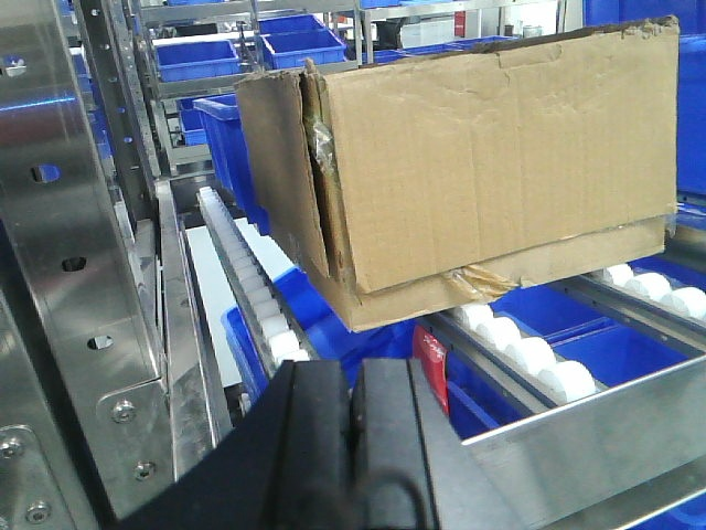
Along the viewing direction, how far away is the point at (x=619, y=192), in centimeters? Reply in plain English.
The z-distance from the camera to the point at (x=619, y=192) is 44.7 centimeters.
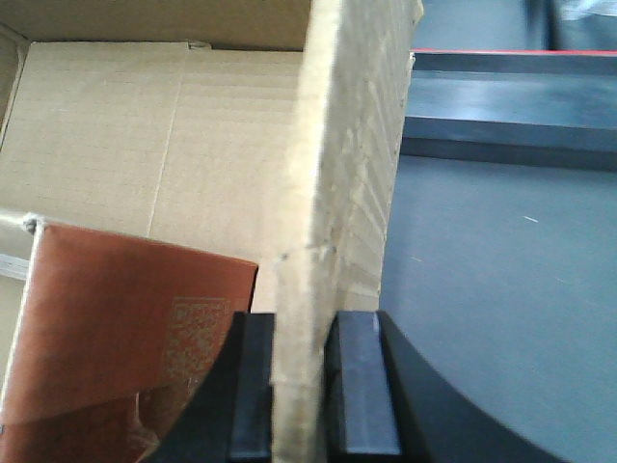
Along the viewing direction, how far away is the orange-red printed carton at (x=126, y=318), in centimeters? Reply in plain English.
The z-distance from the camera to the orange-red printed carton at (x=126, y=318) is 15.6 centimeters.
